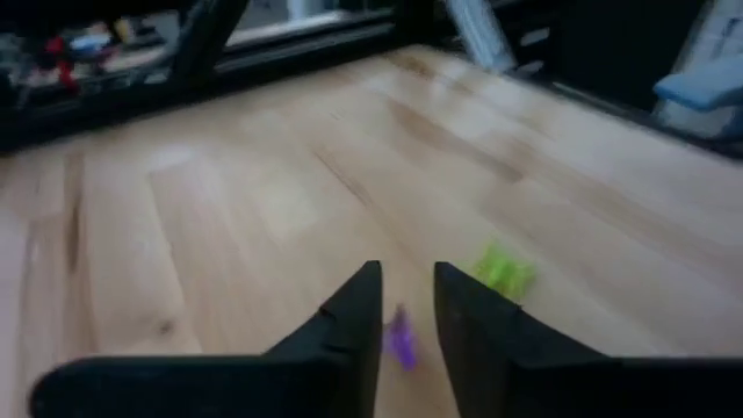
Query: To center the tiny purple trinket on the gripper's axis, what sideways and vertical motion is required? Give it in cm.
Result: left 0.2 cm / down 3.0 cm
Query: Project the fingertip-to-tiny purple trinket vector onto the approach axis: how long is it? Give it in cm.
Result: 1.5 cm
